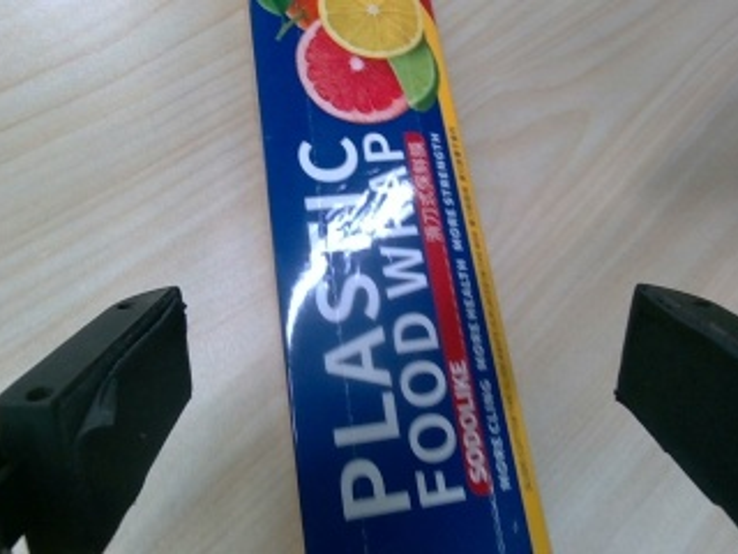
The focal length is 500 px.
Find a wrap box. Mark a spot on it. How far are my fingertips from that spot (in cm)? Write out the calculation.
Where the fingertips would meet: at (398, 310), depth ≈ 11.4 cm
Wrap box: at (390, 347), depth ≈ 11.2 cm
Ahead = object depth − fingertip depth = 11.2 − 11.4 = -0.2 cm
Right of the fingertips ≈ -0.2 cm
Down from the fingertips ≈ 0.8 cm
Total distance = √(ahead² + right² + down²) = √((-0.2)² + (-0.2)² + 0.8²) = 0.8 cm
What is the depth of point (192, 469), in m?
0.145
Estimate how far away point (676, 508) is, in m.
0.167
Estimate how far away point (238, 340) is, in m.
0.157
